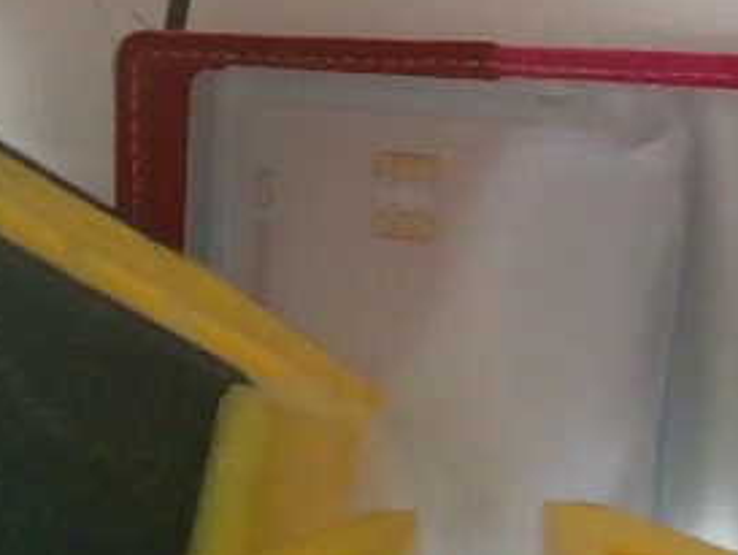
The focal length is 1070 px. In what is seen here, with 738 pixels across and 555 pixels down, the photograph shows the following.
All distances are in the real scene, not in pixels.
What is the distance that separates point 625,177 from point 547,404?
0.031 m

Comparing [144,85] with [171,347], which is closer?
[171,347]

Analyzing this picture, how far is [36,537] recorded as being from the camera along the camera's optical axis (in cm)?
8.2

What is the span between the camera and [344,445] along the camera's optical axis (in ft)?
0.325

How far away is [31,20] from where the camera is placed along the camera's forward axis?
0.576ft

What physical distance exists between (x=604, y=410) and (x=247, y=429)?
0.064 meters

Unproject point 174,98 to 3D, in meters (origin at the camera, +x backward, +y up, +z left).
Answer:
(-0.163, 0.027, 0.029)

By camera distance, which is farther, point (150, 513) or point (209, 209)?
point (209, 209)

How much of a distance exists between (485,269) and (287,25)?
0.048 m

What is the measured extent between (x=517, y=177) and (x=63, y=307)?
7.3 centimetres

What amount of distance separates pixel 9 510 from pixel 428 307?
7.3 centimetres

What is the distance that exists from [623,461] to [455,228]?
0.037 metres

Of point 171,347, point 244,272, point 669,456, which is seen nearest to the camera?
point 171,347

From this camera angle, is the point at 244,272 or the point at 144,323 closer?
the point at 144,323

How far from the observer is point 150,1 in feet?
0.544

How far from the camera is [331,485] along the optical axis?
0.324 feet

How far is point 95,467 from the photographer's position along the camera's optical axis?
0.270ft

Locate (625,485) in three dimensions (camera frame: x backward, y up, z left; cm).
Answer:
(-13.6, -2.6, -3.3)

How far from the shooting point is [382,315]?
0.484ft

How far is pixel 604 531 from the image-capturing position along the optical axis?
0.277ft

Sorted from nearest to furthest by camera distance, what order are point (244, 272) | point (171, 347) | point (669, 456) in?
point (171, 347) → point (669, 456) → point (244, 272)

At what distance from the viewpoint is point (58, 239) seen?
0.093 meters

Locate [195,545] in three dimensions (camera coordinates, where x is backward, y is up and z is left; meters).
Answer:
(-0.086, -0.020, 0.013)
